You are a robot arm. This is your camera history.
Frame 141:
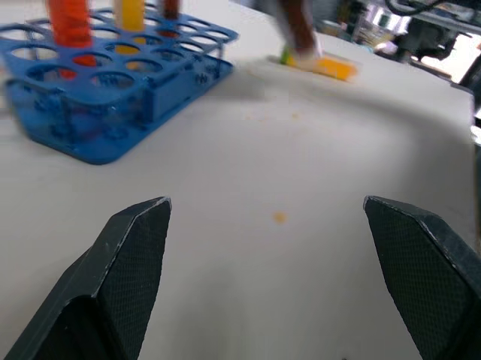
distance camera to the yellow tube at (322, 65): 43 centimetres
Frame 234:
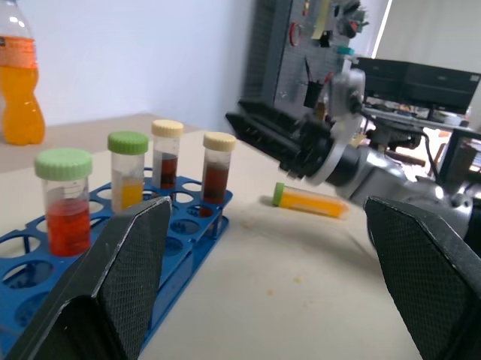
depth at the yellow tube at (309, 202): 44 centimetres
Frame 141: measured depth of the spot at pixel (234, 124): 27 centimetres
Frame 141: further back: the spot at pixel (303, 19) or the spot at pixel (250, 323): the spot at pixel (303, 19)
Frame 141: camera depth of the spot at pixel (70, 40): 22 centimetres
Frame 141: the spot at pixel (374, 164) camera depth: 27 centimetres
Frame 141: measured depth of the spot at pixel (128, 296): 7 centimetres
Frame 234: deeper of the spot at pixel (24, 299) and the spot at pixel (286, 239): the spot at pixel (286, 239)
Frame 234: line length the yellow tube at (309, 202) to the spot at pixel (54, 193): 33 centimetres
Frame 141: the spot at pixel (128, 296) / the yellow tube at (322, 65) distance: 43 centimetres
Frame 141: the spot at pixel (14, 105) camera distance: 22 centimetres
